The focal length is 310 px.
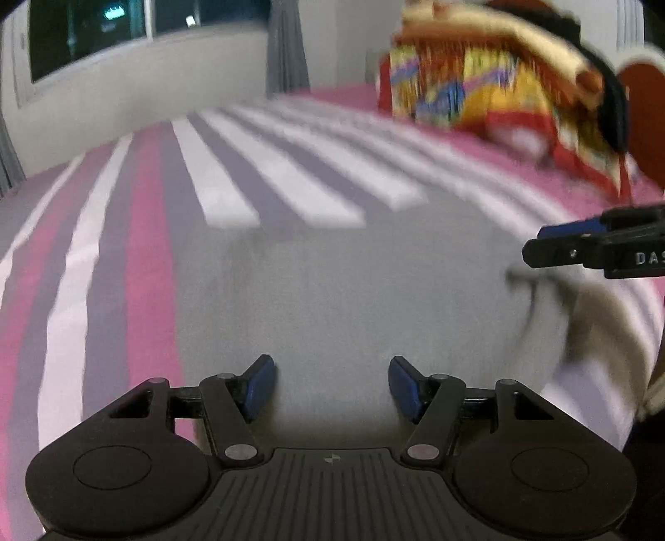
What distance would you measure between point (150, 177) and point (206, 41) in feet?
5.185

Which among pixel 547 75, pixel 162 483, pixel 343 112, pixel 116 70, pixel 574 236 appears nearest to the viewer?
pixel 162 483

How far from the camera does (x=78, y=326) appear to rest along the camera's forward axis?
0.641 feet

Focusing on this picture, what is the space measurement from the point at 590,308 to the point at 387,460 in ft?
0.904

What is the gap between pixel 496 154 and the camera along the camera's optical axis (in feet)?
1.805

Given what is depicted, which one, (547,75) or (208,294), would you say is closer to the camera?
(208,294)

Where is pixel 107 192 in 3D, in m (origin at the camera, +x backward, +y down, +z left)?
(-0.399, -0.160, 0.377)

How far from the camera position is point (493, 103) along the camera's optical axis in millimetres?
523

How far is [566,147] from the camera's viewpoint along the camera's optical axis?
47.4 centimetres

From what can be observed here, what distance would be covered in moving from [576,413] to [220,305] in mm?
256

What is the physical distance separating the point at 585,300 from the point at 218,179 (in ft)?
1.523

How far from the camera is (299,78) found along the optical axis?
1617 millimetres

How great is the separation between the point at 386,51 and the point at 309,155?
128.8 centimetres

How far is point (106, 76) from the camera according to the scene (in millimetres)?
1059

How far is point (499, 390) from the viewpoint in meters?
0.091

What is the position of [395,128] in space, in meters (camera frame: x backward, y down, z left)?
(-0.616, -0.354, -0.137)

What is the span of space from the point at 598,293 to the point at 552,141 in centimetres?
43.9

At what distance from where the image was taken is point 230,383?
0.338ft

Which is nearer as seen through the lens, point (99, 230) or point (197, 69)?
point (99, 230)

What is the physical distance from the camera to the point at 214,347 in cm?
17.7

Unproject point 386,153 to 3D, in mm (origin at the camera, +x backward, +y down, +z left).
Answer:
(-470, -220, -87)

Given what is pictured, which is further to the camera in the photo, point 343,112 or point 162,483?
point 343,112

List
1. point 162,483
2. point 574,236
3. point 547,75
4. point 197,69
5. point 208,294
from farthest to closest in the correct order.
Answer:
point 197,69, point 547,75, point 208,294, point 574,236, point 162,483
